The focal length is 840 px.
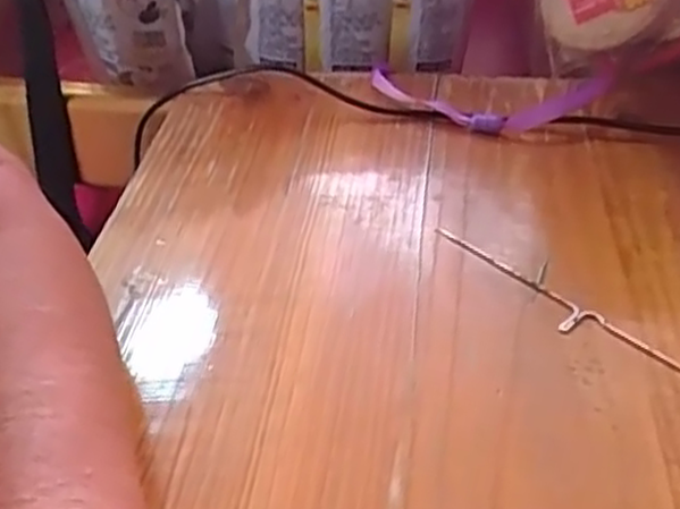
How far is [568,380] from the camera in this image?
0.28 meters

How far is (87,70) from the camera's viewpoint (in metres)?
0.58

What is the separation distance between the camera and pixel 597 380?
0.28 meters

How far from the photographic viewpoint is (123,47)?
0.56 m

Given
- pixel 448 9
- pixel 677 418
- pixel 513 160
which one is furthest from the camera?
pixel 448 9

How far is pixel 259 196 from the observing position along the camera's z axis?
1.258 ft

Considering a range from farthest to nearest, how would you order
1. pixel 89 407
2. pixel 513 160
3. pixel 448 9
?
pixel 448 9, pixel 513 160, pixel 89 407

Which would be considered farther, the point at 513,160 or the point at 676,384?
the point at 513,160

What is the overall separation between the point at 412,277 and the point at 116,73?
0.33 m

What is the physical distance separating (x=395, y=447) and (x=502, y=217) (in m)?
0.14

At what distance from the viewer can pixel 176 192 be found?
1.312ft

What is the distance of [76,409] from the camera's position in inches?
8.59

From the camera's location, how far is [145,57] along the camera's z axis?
0.56 metres

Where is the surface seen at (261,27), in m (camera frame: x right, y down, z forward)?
(-0.051, -0.147, 0.545)

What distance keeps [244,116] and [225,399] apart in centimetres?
21.4

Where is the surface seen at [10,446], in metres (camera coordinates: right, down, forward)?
(-0.078, 0.045, 0.201)

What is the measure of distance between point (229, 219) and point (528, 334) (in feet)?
0.47

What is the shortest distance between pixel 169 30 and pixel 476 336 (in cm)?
33.8

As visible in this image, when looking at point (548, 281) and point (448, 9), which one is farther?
point (448, 9)

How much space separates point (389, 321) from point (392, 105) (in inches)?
6.52

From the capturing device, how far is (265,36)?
54.8 centimetres

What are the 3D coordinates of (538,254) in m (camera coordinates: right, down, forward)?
(0.082, 0.000, 0.342)

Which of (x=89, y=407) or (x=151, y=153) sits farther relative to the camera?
(x=151, y=153)
